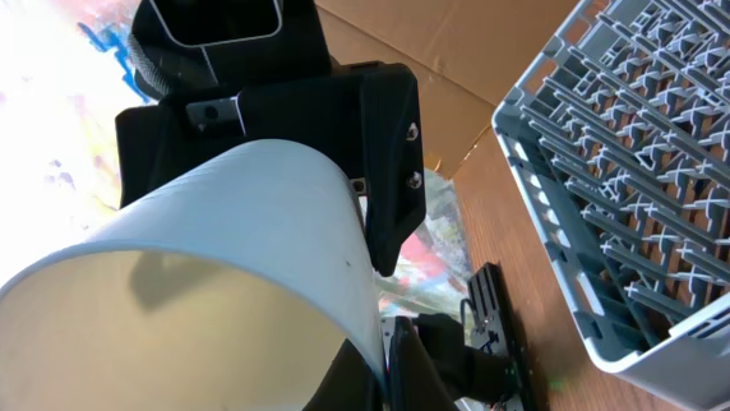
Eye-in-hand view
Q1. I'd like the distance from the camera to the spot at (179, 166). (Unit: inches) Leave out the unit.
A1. 7

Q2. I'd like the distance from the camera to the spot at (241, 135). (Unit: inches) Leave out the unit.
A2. 7

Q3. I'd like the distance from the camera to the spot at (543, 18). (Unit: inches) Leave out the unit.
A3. 29

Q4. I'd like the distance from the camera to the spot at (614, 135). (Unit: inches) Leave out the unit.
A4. 21

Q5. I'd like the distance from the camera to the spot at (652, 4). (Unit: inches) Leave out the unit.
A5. 22

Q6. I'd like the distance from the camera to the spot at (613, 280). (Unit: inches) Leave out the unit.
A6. 18

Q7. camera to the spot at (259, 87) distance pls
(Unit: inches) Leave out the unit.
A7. 6

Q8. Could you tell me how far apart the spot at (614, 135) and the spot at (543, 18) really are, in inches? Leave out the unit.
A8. 12

